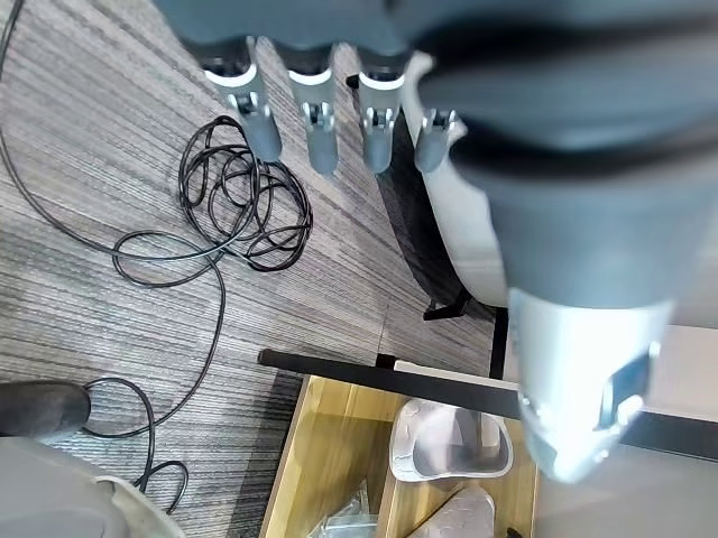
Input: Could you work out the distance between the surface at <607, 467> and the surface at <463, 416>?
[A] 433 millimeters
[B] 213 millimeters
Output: [B]
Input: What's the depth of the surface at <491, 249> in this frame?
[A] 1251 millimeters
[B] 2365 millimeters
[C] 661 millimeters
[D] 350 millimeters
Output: [C]
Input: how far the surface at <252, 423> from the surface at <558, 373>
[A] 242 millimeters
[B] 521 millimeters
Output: [B]
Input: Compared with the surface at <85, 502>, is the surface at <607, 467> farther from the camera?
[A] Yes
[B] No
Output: [A]
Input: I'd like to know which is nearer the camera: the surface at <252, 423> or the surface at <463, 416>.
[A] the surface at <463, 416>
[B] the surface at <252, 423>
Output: [A]
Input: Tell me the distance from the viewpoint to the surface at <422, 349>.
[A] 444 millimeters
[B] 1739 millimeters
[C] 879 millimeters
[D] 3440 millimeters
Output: [C]
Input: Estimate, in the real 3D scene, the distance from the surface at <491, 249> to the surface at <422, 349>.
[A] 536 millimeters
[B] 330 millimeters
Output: [B]
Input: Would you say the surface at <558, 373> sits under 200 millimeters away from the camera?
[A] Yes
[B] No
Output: [A]
